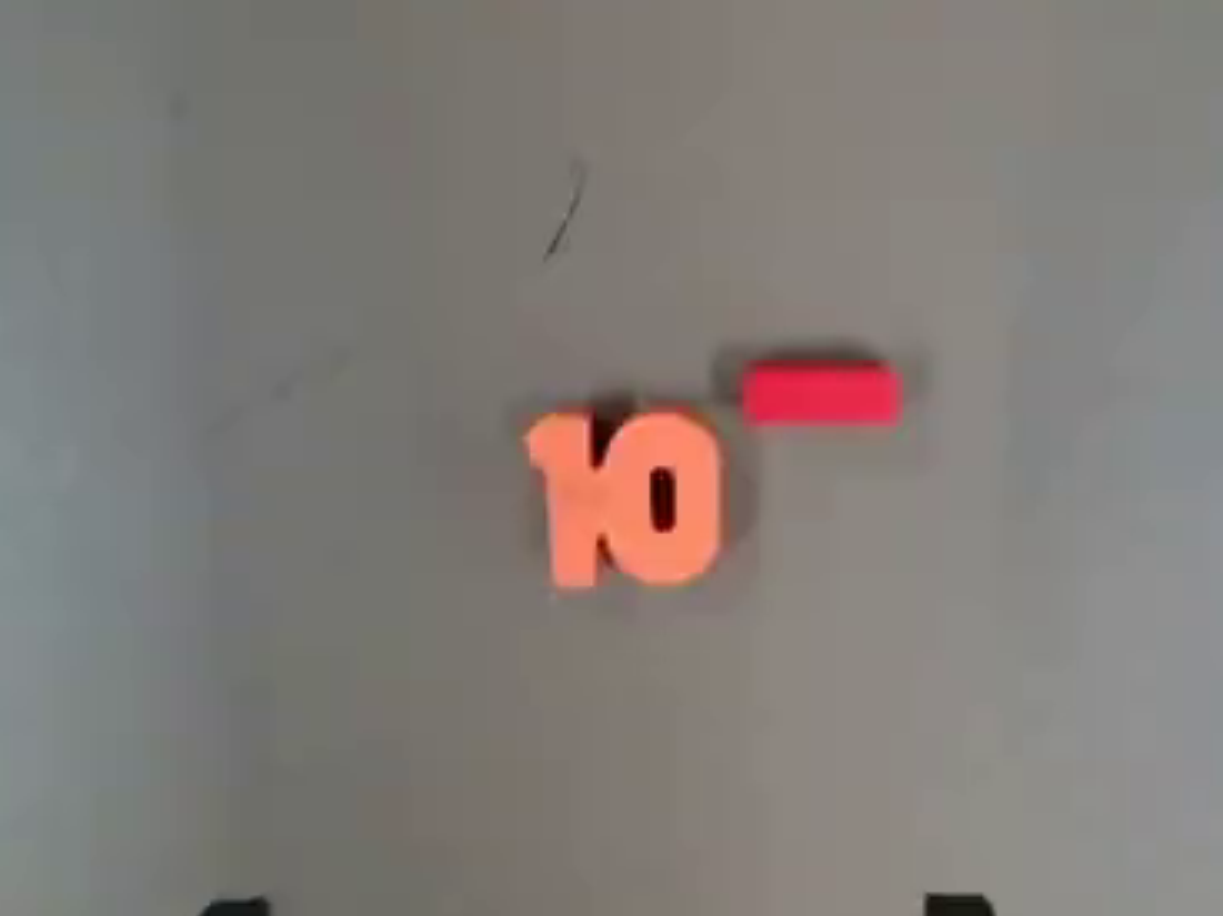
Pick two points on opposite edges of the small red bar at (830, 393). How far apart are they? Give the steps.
True size ≈ 3.2 cm
Edges: (744, 393), (901, 393)
Apparent size = 901 − 744 = 157 px
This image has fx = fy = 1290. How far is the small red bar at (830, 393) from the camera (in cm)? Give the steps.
Distance from the camera = focal length × true size / apparent size = 1290 × 3.2 / 157 = 26.3 cm
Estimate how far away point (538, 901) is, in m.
0.30
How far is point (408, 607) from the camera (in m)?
0.29
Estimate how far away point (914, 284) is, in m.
0.27
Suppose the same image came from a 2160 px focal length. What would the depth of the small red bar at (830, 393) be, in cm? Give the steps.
Distance from the camera = focal length × true size / apparent size = 2160 × 3.2 / 157 = 44.0 cm
